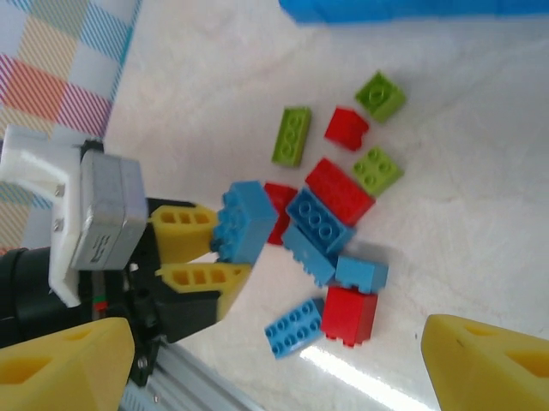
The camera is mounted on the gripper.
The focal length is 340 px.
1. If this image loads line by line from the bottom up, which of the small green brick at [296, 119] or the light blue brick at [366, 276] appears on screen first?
The light blue brick
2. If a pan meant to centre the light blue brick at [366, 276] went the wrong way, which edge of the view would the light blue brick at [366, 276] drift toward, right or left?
Right
